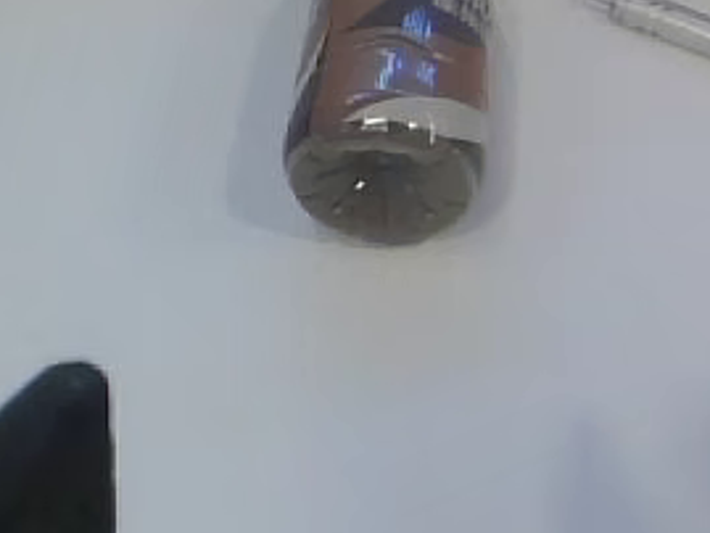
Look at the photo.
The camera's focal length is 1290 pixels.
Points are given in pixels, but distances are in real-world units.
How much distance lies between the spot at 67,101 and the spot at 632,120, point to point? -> It comes to 18.4 centimeters.
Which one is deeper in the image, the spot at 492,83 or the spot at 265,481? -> It would be the spot at 492,83.
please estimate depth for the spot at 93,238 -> It's about 39.7 centimeters away.
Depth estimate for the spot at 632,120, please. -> Approximately 41.4 centimeters.
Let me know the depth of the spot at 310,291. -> Somewhere near 38.5 centimeters.
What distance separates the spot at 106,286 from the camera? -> Maybe 38.8 centimeters.
